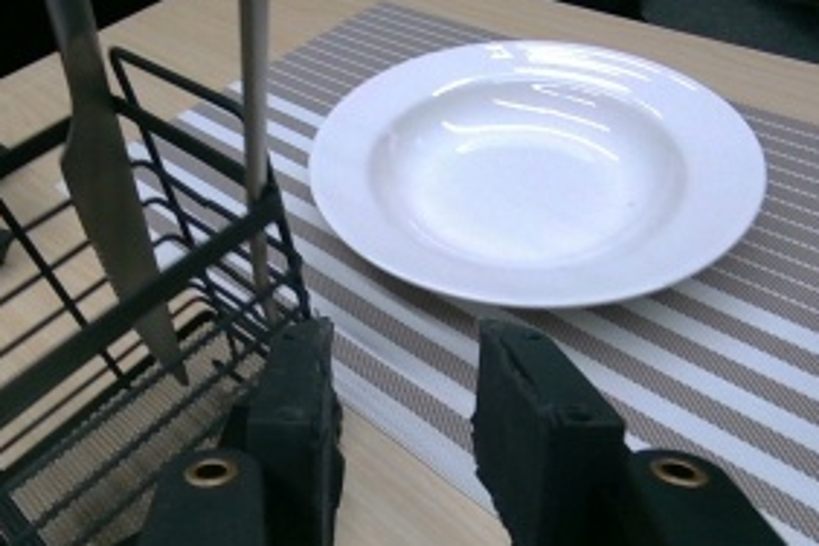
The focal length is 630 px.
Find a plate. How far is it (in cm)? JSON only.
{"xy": [535, 166], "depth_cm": 33.8}
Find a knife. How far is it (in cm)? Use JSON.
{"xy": [106, 166], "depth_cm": 19.0}
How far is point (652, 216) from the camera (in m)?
0.29
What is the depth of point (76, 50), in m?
0.17
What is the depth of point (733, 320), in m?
0.27
